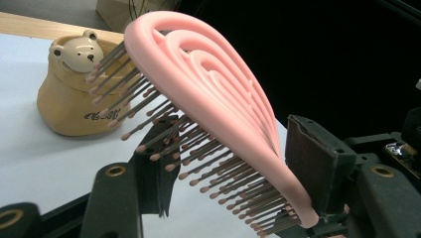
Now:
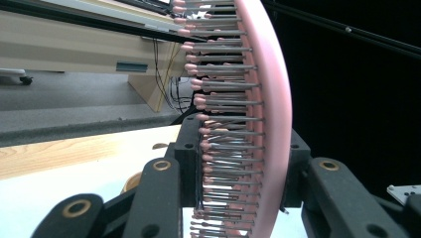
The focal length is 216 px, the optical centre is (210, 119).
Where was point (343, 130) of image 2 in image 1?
[318, 88]
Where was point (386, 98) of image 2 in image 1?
[367, 59]
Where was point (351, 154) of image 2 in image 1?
[321, 113]
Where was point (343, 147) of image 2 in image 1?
[314, 105]
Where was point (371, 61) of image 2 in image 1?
[362, 18]
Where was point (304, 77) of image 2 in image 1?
[291, 29]
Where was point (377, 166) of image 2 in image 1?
[342, 125]
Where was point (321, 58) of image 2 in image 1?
[312, 9]
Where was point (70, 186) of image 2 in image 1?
out of view
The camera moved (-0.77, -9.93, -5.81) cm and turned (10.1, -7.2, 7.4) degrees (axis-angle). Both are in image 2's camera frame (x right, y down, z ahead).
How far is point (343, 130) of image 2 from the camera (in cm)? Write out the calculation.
Match in image 1: (318, 88)
Lens distortion: small
With the camera's turn undone = (318, 88) rotated by (-10.1, 7.2, -7.4) degrees = (349, 109)
Disparity in y = 109 - 130 = -21 px
Pixels from centre = 109 - 119 = -10 px
Depth = (focal length * move down - pixels from centre * move ahead) / disparity = (216 * (-9.93) - (-10) * (-5.81)) / (-21) = (-2144.88 - 58.1) / (-21) = -2202.98 / (-21) = 104.9 cm
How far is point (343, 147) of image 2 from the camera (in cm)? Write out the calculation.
Match in image 1: (314, 105)
Lens distortion: small
With the camera's turn undone = (314, 105) rotated by (-10.1, 7.2, -7.4) degrees = (349, 127)
Disparity in y = 127 - 147 = -20 px
Pixels from centre = 127 - 119 = 8 px
Depth = (focal length * move down - pixels from centre * move ahead) / disparity = (216 * (-9.93) - 8 * (-5.81)) / (-20) = (-2144.88 - (-46.48)) / (-20) = -2098.4 / (-20) = 104.9 cm
